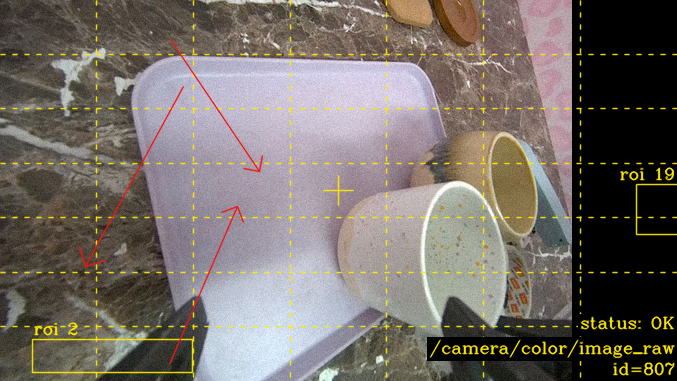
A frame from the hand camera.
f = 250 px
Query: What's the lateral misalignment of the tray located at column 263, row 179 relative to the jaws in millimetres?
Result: 43 millimetres to the left, approximately.
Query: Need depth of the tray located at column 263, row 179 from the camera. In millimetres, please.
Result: Estimated at 193 millimetres.
